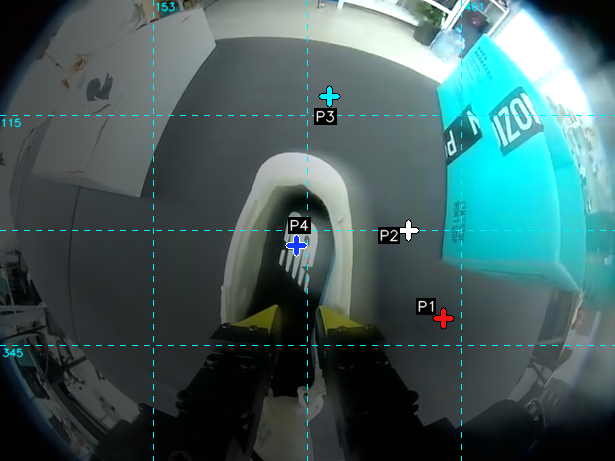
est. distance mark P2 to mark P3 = 0.187 m
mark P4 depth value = 0.151 m
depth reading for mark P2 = 0.201 m
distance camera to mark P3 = 0.209 m
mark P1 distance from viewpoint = 0.196 m
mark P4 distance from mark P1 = 0.216 m
